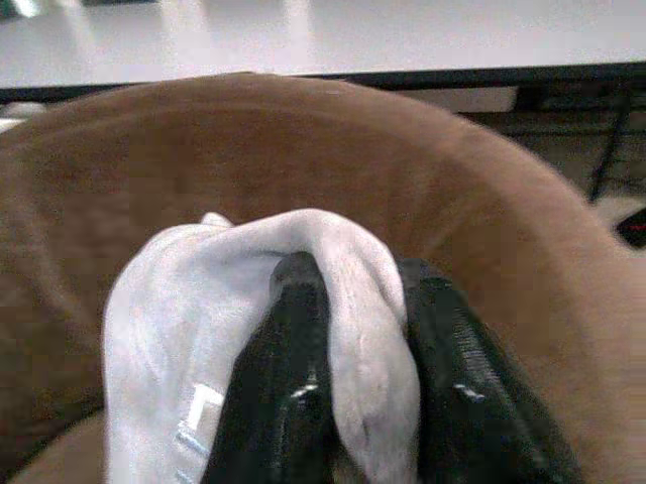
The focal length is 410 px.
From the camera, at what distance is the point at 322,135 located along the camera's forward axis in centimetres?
42.9

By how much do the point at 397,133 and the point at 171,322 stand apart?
0.345m

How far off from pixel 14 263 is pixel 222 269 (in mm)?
466

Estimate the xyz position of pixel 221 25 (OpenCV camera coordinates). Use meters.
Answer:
(-0.203, -0.431, 0.815)

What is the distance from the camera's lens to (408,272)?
0.077 meters

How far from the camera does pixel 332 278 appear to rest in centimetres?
7.0

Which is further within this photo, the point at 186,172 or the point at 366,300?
the point at 186,172

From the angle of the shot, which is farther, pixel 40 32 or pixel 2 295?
pixel 40 32

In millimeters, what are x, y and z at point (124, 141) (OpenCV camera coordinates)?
(-221, -109, 452)

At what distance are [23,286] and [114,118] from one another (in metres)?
0.215

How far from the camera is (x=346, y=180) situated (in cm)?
41.9

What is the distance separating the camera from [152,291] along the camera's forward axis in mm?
117

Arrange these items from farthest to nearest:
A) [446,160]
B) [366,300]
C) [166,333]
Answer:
1. [446,160]
2. [166,333]
3. [366,300]

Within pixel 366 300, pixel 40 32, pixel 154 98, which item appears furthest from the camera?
pixel 40 32

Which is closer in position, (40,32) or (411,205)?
(411,205)

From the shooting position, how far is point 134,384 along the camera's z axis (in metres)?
0.117

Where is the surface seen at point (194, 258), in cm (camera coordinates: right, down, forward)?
(-3.4, 0.5, 10.9)

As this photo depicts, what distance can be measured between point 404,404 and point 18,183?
52.8cm

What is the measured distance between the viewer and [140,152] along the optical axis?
45.1 centimetres

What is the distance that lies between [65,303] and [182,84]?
0.952ft

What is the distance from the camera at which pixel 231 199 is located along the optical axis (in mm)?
446

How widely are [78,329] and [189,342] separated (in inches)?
18.51

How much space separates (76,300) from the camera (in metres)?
0.478
